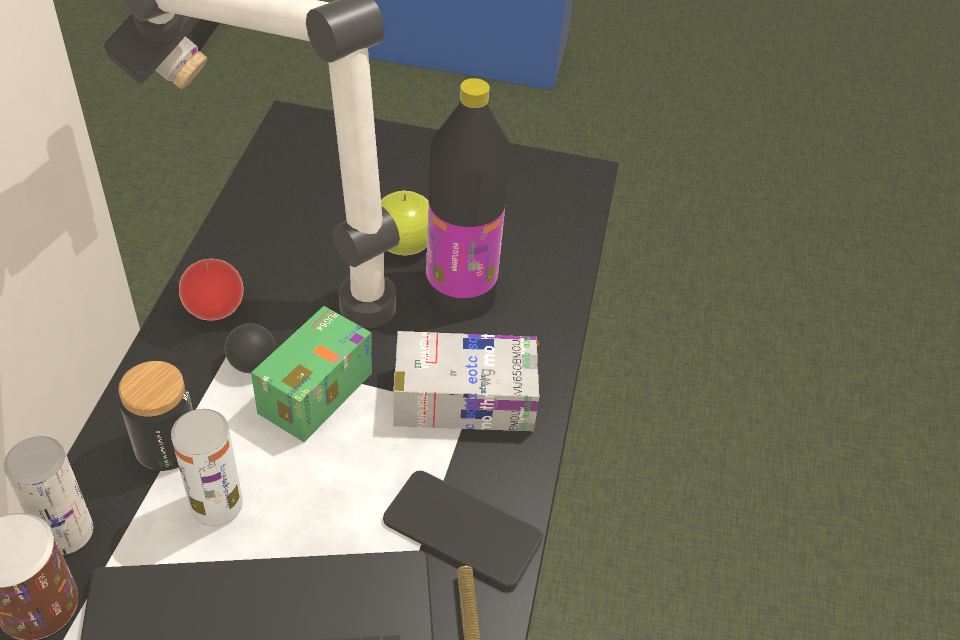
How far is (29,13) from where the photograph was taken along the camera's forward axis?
1.479 meters

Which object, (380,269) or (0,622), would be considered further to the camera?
(380,269)

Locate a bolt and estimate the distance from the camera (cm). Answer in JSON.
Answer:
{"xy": [468, 603], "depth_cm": 101.6}

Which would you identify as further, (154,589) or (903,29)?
(903,29)

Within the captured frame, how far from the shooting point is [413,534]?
1073 millimetres

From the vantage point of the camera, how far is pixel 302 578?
102.8 centimetres

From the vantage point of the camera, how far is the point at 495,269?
49.48 inches

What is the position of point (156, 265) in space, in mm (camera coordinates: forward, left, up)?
(2447, 751, 127)

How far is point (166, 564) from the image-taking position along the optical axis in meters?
1.030

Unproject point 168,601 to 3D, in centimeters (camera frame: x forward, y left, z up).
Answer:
(100.4, 29.7, -26.8)

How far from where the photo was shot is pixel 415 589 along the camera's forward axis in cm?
102.8

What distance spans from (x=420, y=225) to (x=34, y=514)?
558mm

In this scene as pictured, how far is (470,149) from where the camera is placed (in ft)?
3.638

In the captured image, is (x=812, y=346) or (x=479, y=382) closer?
(x=479, y=382)

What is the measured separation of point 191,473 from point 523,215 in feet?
2.002

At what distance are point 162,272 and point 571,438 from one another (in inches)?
40.12

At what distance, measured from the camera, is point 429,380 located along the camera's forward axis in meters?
1.139

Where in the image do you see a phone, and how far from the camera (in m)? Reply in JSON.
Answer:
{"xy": [464, 528], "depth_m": 1.081}

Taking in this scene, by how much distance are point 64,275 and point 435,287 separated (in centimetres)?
77.5
